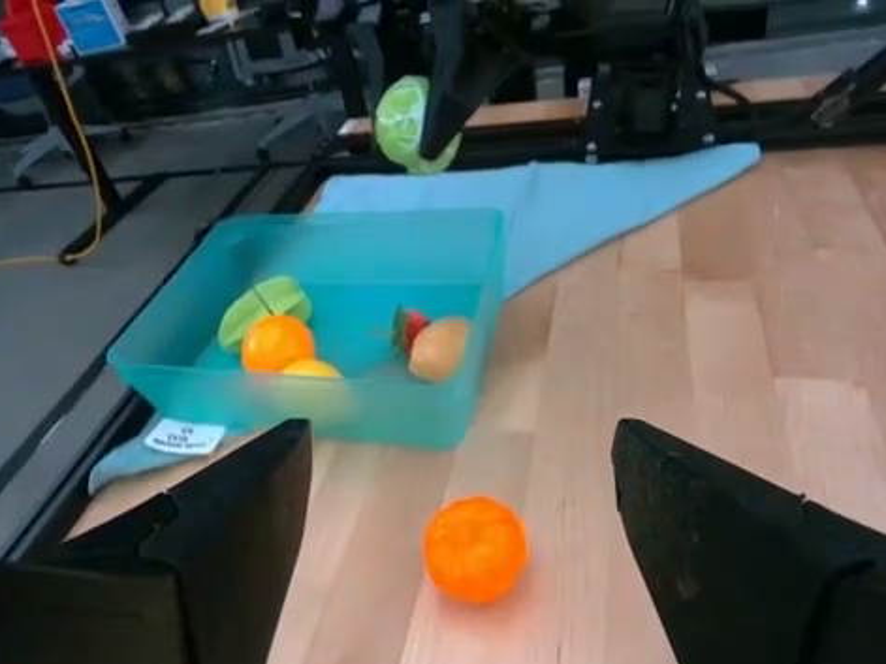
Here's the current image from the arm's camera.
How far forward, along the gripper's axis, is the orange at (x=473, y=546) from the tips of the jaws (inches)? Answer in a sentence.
Along where the gripper points, the separation between its tips and the orange at (x=473, y=546) is 5.5 in.
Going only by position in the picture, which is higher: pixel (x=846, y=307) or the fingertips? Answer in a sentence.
In the picture, pixel (x=846, y=307) appears higher than the fingertips.
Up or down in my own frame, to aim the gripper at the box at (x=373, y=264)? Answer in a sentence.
In the gripper's frame, the vertical direction toward the box at (x=373, y=264) is down.
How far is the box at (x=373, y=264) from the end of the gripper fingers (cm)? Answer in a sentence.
From the end effector fingertips to the box at (x=373, y=264) it is 41.9 cm.
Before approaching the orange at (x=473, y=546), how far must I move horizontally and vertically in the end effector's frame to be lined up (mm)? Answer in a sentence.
Aligning the claw with the orange at (x=473, y=546) in the end effector's frame takes 19 mm right and 132 mm down.
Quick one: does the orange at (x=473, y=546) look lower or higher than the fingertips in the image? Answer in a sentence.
The orange at (x=473, y=546) is lower in the image.
